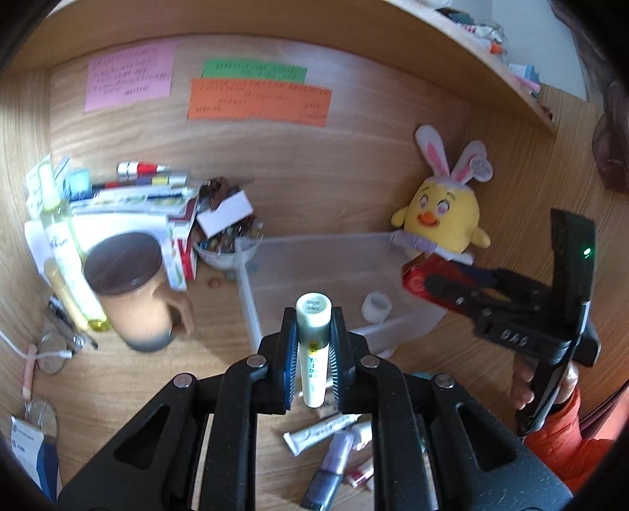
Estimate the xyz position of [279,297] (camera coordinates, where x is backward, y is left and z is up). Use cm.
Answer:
(-33.0, 4.8, -5.9)

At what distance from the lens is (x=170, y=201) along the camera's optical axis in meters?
0.230

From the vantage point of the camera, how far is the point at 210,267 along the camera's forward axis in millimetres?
348

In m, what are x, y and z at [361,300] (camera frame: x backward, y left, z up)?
(-0.353, -0.070, -0.069)

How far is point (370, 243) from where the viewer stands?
1.230 feet

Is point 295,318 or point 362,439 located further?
point 362,439

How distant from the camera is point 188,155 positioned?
30.1 cm

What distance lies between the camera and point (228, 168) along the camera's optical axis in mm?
337

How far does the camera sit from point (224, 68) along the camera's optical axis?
23.9 cm

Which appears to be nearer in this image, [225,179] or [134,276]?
[134,276]

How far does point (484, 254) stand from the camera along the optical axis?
16.01 inches

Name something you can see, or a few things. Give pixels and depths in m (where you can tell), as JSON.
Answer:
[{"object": "brown lidded mug", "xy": [135, 291], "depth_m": 0.165}, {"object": "purple bottle", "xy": [332, 468]}, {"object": "shelf", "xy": [491, 59]}, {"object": "slim pale tube", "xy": [312, 346], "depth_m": 0.113}, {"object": "tall pale bottle", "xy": [65, 256]}, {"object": "orange sleeve", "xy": [566, 436]}]

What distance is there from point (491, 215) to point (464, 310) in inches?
13.54

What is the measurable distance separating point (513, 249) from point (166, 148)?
0.610 metres

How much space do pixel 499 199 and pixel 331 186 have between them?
13.12 inches

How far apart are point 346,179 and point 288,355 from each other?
38.2 cm

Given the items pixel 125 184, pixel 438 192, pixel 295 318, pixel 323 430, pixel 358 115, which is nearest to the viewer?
pixel 295 318

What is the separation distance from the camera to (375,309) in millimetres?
309
